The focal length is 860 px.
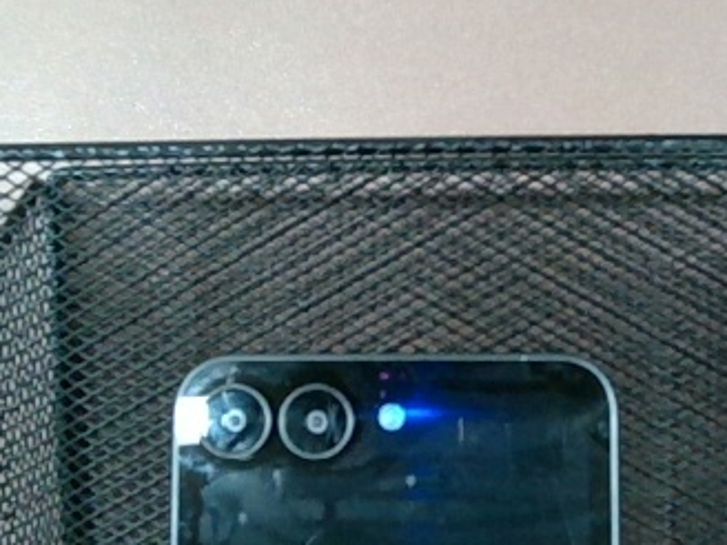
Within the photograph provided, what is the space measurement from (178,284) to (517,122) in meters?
0.099

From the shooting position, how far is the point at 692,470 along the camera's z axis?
216mm

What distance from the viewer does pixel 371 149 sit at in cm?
15.7

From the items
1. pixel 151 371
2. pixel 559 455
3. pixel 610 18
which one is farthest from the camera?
pixel 151 371

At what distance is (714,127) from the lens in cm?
21.2

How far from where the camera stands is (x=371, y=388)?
14.2 cm

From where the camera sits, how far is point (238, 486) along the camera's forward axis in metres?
0.142

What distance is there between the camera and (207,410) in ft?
0.473

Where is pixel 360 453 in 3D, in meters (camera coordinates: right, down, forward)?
(0.000, 0.030, 0.140)

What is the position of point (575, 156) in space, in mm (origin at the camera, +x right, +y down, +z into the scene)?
(39, -22, 157)

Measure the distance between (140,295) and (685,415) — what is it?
0.487ft

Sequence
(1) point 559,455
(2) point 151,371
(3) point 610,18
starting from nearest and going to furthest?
(1) point 559,455
(3) point 610,18
(2) point 151,371

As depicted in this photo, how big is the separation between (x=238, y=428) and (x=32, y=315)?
11.2cm

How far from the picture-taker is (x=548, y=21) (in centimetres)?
21.8

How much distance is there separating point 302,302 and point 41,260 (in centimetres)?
7.0

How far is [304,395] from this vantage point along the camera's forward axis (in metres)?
0.142

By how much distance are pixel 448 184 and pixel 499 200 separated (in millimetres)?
14

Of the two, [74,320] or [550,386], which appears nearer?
[550,386]

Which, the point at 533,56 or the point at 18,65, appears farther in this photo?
the point at 18,65

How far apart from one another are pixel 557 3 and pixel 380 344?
0.099 metres

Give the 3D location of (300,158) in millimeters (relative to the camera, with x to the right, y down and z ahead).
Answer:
(-11, -21, 160)

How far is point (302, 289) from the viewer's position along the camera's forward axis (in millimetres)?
230
